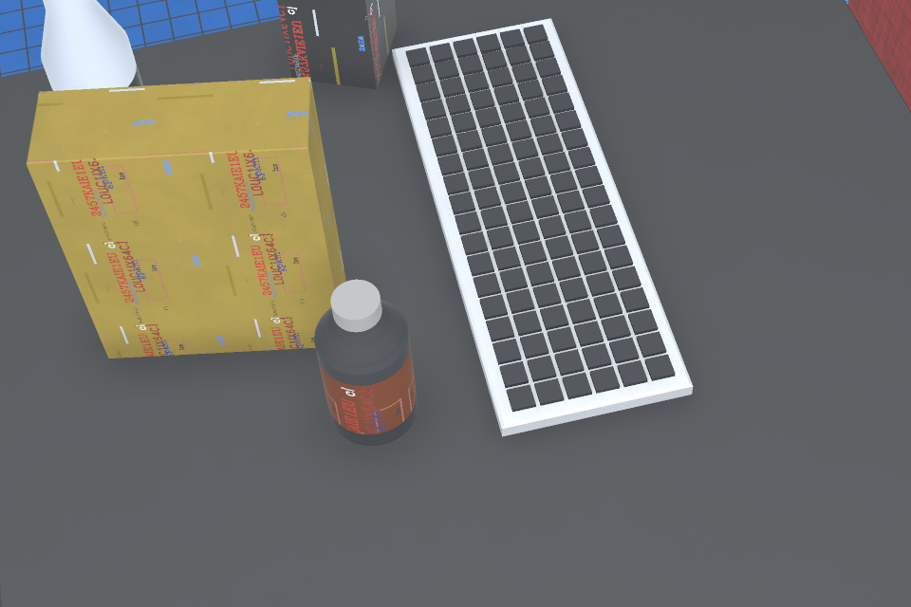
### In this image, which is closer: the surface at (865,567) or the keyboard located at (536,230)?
The surface at (865,567)

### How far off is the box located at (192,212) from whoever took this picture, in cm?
About 90.7 cm

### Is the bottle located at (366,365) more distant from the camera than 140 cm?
Nope

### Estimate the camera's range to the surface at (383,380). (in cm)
About 92.5 cm

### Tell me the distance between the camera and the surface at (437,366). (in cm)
About 101.8 cm

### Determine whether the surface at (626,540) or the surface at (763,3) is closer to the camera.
The surface at (626,540)

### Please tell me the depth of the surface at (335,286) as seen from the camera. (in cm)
About 98.3 cm

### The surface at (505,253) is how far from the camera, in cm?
About 105.0 cm

